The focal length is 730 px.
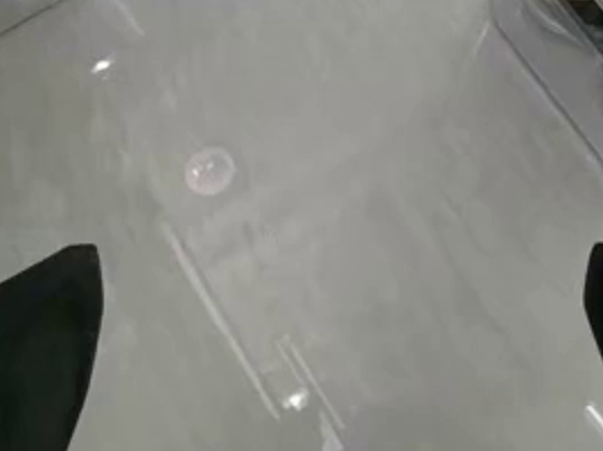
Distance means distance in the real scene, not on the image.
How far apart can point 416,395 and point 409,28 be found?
0.167 m

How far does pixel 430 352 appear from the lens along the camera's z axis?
0.301 meters

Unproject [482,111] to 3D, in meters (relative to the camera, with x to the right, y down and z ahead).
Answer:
(0.081, -0.051, 0.327)

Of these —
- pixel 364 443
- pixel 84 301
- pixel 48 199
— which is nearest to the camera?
pixel 84 301

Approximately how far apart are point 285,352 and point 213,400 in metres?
0.035

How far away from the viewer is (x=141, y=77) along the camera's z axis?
351 millimetres

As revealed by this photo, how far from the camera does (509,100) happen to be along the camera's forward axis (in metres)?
0.326

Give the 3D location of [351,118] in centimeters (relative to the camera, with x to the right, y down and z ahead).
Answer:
(2.2, -4.9, 33.2)

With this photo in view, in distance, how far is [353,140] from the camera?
330mm

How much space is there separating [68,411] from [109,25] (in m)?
0.301

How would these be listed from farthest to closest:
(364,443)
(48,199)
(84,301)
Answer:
(48,199) → (364,443) → (84,301)

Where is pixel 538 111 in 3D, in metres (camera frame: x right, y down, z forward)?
(0.105, -0.051, 0.323)

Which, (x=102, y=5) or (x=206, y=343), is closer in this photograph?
(x=206, y=343)

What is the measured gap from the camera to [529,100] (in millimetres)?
325

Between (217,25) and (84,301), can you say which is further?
(217,25)

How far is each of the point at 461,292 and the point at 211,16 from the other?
0.178 meters

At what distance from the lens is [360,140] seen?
0.329 m

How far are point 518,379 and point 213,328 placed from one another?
125 millimetres

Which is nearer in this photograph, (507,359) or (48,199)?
(507,359)

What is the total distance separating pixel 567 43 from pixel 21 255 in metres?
0.266

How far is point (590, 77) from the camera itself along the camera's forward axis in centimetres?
32.4

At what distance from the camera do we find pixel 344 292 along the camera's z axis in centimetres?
31.2

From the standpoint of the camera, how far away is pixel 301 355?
306 mm
